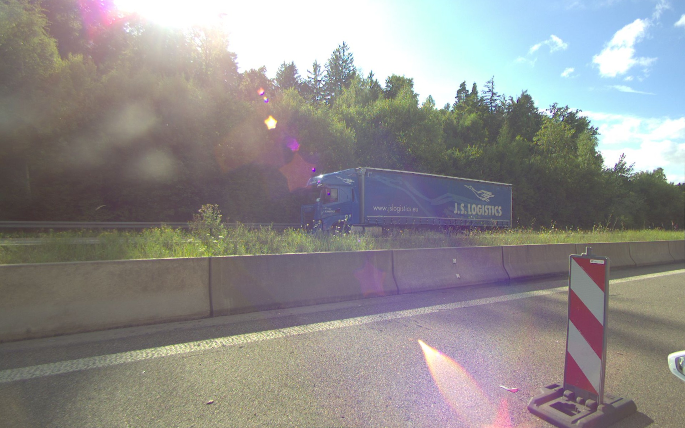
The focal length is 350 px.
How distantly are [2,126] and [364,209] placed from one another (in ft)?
70.4

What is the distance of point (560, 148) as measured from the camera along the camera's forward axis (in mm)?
48768

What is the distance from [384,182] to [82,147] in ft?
59.2

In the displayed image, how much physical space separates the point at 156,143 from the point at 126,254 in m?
21.0

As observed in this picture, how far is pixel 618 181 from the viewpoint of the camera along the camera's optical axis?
218 feet

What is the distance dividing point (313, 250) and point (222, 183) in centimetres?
2345

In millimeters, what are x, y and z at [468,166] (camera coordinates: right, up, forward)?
(15184, 5964, 43357)

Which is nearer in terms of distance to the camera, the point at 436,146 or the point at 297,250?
the point at 297,250

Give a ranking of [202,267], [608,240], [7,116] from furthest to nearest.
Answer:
[7,116]
[608,240]
[202,267]

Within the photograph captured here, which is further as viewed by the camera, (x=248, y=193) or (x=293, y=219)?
(x=293, y=219)

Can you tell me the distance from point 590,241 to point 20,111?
93.0 ft

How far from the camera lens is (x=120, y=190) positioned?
71.4ft

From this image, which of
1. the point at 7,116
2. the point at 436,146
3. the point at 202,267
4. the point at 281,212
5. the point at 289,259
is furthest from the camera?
the point at 436,146

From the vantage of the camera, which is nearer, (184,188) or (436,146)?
(184,188)

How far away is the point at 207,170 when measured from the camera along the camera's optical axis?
2848cm

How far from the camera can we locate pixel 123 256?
4.98 meters

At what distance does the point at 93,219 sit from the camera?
22.1 meters

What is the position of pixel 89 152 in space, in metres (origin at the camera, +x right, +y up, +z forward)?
(-15.48, 3.75, 21.26)

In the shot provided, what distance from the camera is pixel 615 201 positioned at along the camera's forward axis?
206 feet

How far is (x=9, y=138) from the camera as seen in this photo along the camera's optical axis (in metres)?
21.5

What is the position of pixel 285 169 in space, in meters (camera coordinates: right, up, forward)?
(-4.85, 3.69, 28.70)

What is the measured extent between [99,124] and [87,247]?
20.9 m

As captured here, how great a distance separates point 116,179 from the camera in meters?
23.3
